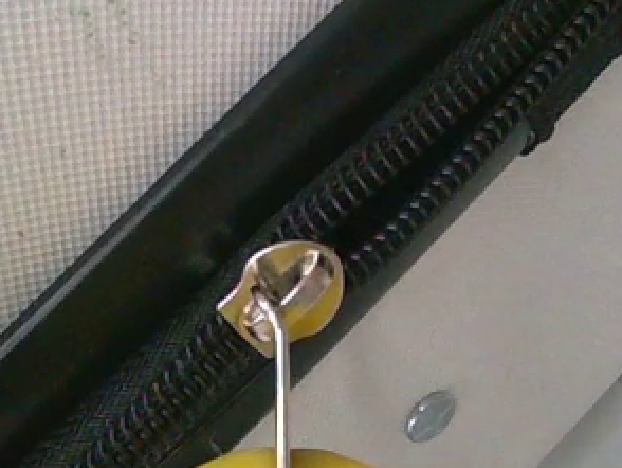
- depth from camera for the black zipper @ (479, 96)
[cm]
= 9.5
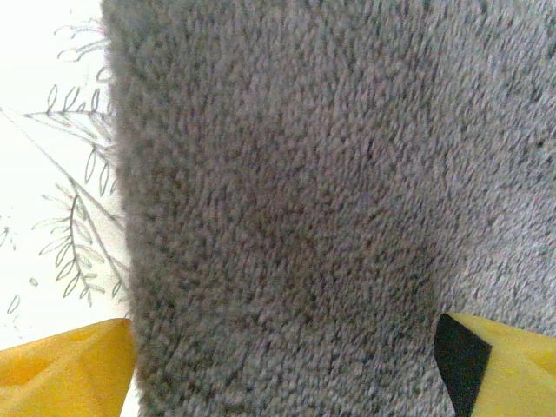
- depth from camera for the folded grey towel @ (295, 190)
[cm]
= 9.9
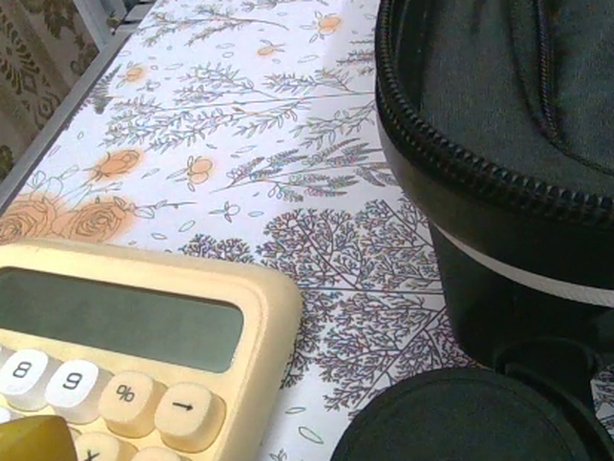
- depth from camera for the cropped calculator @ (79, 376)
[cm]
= 17.6
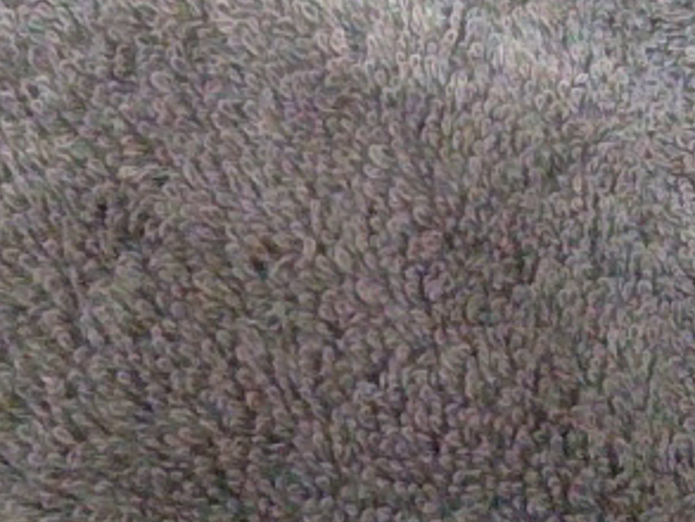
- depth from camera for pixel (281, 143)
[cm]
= 10.1
